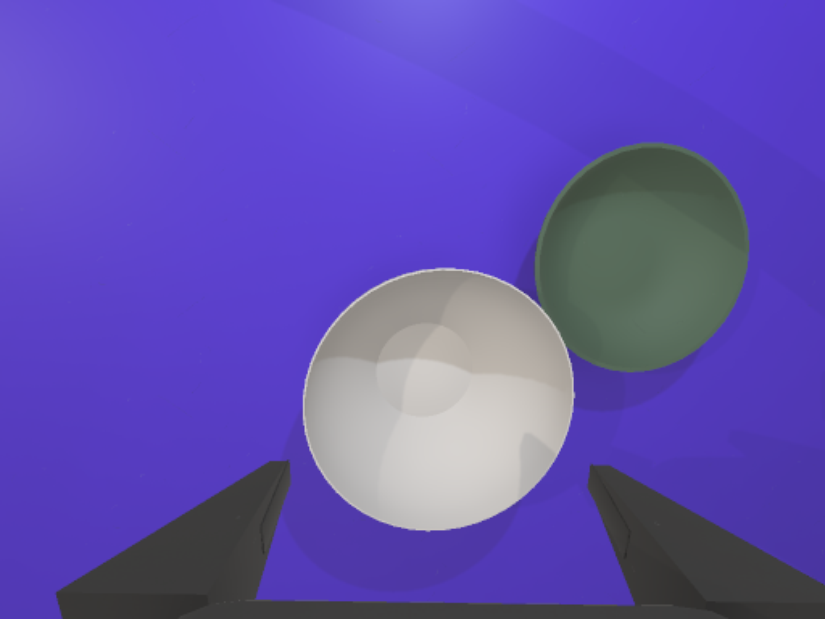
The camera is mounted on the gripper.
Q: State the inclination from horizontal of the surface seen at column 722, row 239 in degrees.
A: 59
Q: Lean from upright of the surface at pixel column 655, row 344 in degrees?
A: 35
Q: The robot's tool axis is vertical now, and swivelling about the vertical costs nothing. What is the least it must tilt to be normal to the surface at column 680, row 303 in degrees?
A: 43
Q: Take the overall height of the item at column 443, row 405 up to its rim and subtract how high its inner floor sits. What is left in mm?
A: 68
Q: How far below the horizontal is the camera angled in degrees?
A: 77
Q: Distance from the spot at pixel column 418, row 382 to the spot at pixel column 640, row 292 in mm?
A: 176
